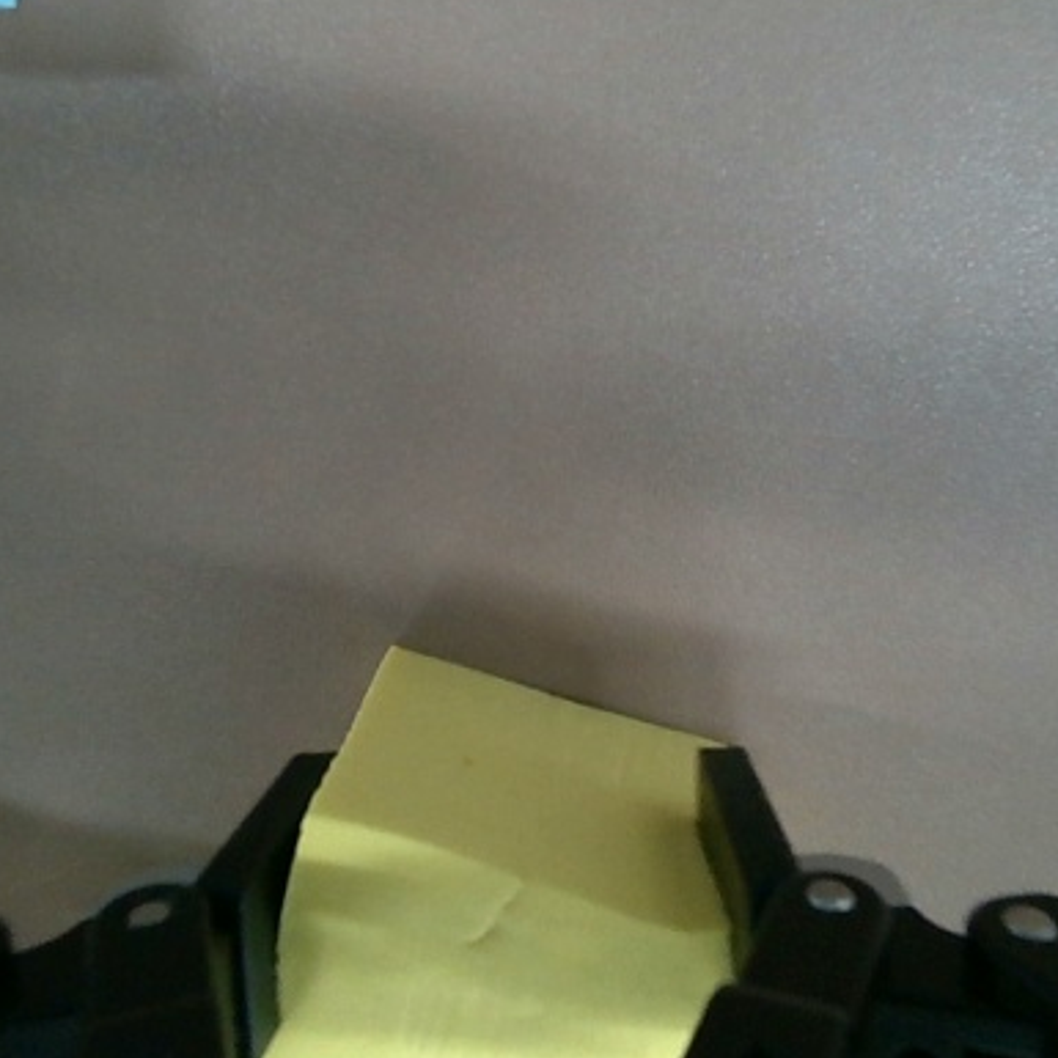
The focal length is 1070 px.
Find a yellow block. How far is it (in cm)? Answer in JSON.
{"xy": [507, 897], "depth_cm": 12.5}
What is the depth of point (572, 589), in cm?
17.8
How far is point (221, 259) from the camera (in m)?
0.169
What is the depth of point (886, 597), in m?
0.178
